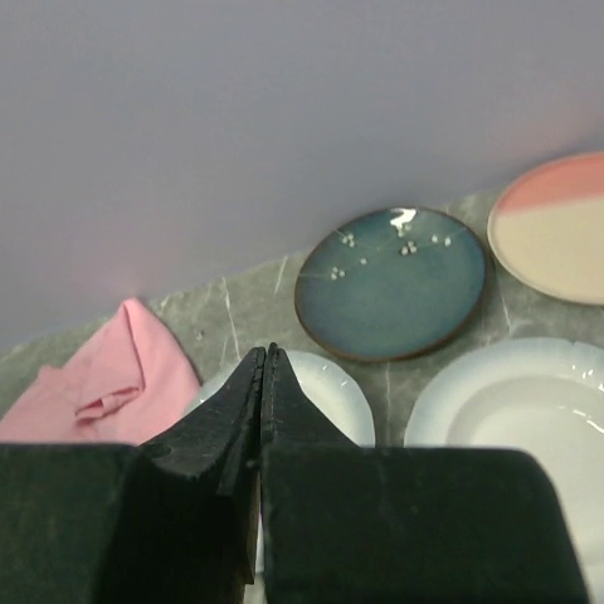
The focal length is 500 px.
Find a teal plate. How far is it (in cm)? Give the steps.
Position in the image: (390, 286)
Endpoints: (296, 284), (485, 284)
Size in the image = 485 - 296 = 189 px
Real size ≈ 20.8 cm
Depth = focal length · real size / size in the image = 500 · 20.8 / 189 = 55.0 cm
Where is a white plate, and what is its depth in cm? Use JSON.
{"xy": [580, 408], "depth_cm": 39.7}
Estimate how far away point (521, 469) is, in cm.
3.3
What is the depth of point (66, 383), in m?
0.649
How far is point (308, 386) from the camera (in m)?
0.489
